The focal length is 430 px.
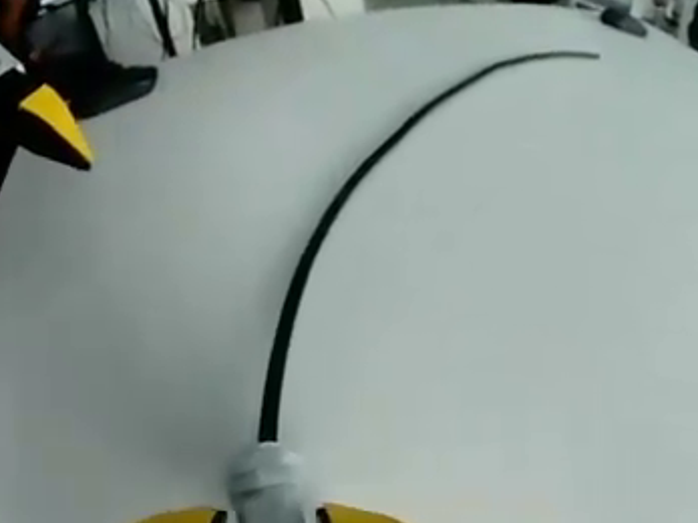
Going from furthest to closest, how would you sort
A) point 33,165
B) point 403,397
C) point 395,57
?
point 395,57
point 33,165
point 403,397

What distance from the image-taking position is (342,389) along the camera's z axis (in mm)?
150

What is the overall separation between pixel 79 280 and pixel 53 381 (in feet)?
0.209

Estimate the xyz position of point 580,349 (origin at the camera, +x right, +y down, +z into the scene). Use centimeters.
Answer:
(9.9, 3.3, 15.8)

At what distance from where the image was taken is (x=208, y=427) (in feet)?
0.455

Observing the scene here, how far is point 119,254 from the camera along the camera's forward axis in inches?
8.13

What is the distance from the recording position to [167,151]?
0.279 meters

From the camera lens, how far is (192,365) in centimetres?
15.7

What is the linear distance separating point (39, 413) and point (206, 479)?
8.6cm

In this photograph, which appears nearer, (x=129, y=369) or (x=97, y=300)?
(x=129, y=369)

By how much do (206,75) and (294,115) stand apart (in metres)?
0.156

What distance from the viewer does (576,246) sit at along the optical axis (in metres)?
0.199

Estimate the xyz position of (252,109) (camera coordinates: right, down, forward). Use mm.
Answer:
(-71, -121, 316)

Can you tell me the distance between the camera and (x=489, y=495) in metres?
0.120

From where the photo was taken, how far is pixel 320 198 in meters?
0.228

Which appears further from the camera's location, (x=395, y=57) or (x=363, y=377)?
(x=395, y=57)

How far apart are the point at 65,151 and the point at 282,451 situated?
6.21 inches
